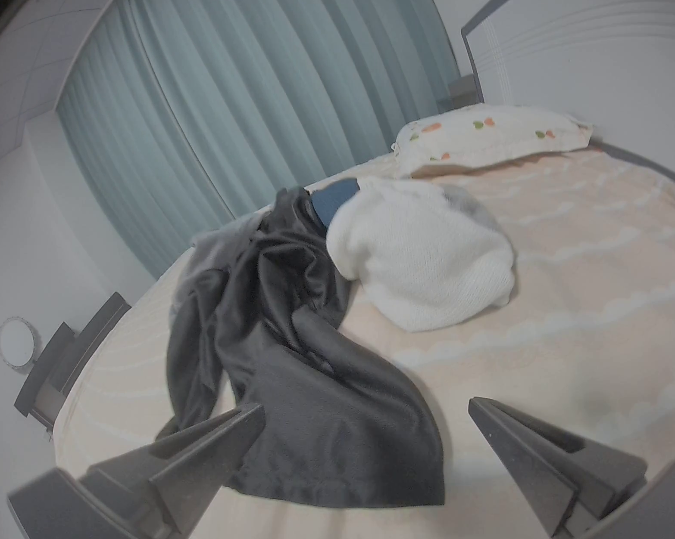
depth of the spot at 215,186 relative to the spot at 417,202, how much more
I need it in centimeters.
roughly 135.8 centimetres
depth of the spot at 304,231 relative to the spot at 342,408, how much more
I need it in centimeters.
roughly 16.8 centimetres
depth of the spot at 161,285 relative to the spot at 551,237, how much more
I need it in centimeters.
roughly 77.3 centimetres
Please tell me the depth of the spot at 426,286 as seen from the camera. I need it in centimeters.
roughly 15.5 centimetres
